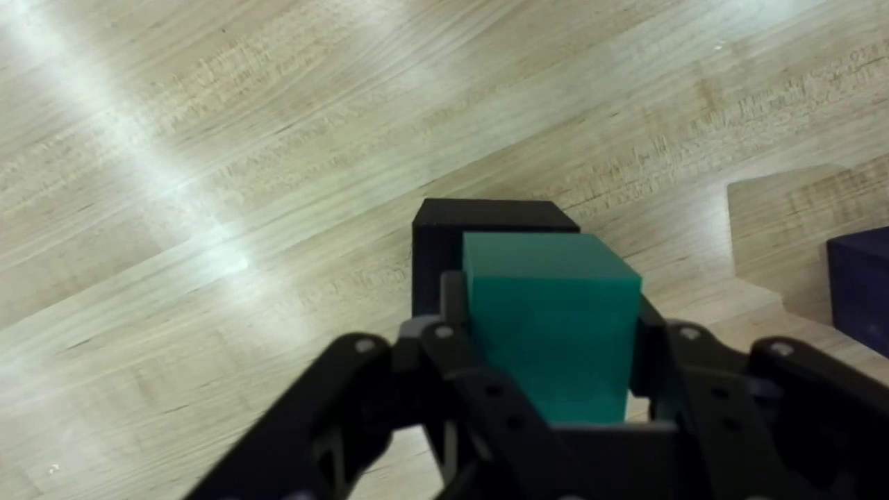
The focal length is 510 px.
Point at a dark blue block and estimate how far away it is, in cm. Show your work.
Position in the image: (865, 285)
Opposite edges: (857, 232), (857, 340)
Apparent span = 340 - 232 = 108 px
Physical span ≈ 5.3 cm
Depth = focal length × physical span / apparent span = 510 × 5.3 / 108 = 25.0 cm
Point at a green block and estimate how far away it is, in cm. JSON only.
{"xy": [549, 340], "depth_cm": 14.0}
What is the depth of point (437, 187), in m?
0.265
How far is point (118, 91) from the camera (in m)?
0.261
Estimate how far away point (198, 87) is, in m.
0.259
